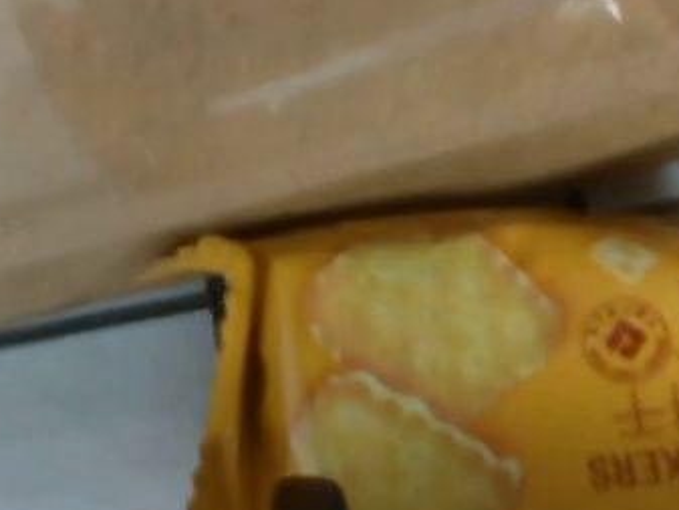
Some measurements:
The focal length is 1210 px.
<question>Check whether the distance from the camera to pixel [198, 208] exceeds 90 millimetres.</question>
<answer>yes</answer>
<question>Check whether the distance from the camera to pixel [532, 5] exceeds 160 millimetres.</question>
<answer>no</answer>
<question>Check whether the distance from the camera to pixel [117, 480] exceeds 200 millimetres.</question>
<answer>no</answer>
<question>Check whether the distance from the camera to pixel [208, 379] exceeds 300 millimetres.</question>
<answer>no</answer>
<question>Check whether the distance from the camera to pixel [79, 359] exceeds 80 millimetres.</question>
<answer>yes</answer>
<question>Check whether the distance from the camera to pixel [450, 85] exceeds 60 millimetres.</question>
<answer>yes</answer>
